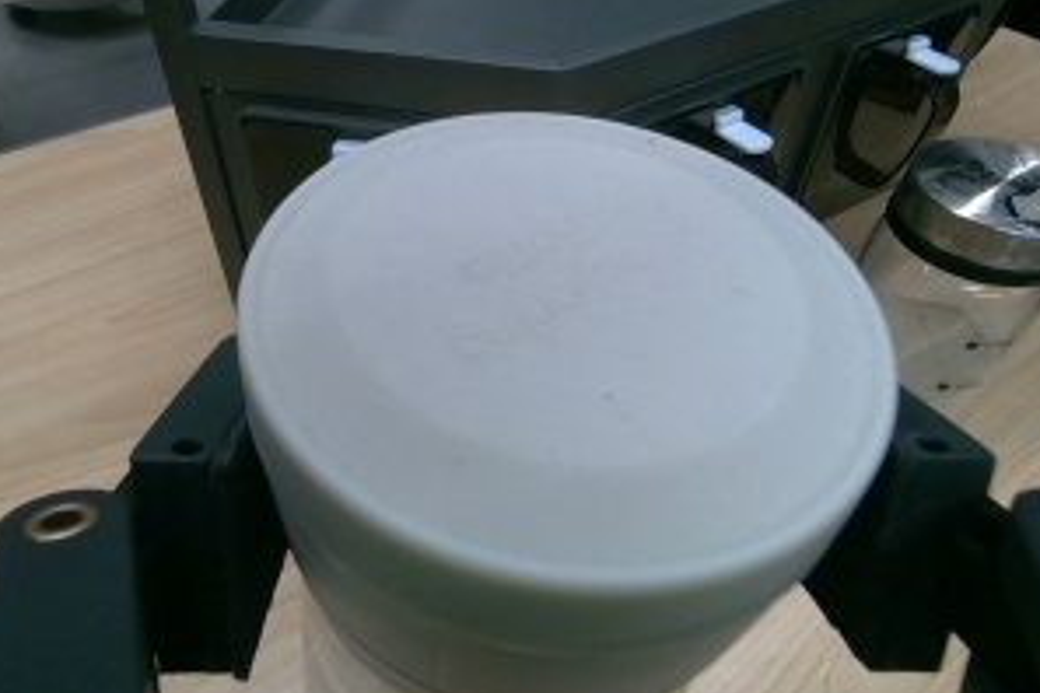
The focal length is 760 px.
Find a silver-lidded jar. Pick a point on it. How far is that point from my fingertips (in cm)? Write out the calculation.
Where the fingertips would meet: pixel (502, 376), depth: about 11.4 cm
Silver-lidded jar: pixel (982, 236), depth: about 24.7 cm
Ahead = object depth - fingertip depth = 24.7 - 11.4 = 13.3 cm
Right of the fingertips: about 16.9 cm
Down from the fingertips: about -3.7 cm
Distance = sqrt(ahead^2 + right^2 + down^2) = sqrt(13.3^2 + 16.9^2 + (-3.7)^2) = 21.8 cm
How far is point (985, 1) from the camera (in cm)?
35.8
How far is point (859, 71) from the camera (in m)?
0.33
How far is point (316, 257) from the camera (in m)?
0.07
